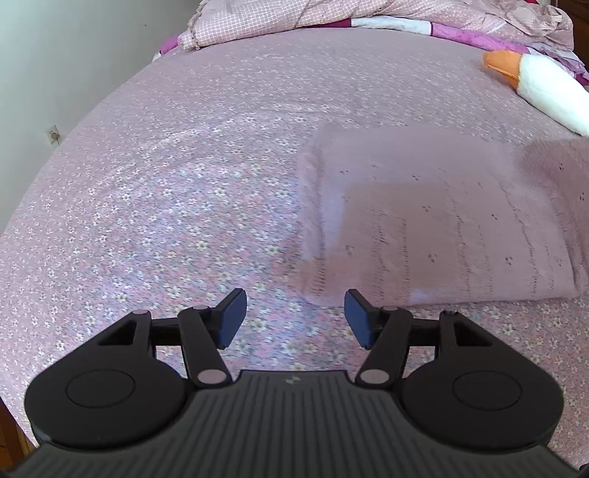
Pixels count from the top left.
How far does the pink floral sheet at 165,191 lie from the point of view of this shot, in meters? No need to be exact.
Estimated at 0.34 m.
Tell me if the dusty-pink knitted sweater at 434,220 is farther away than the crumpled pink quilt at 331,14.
Nope
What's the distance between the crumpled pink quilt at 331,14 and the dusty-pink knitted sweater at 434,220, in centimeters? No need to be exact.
Around 88 cm, point to point.
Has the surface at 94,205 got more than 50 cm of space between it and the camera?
Nope
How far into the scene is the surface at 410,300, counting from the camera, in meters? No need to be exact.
The surface at 410,300 sits about 0.22 m away.
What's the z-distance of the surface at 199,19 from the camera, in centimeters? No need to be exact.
74 cm from the camera.
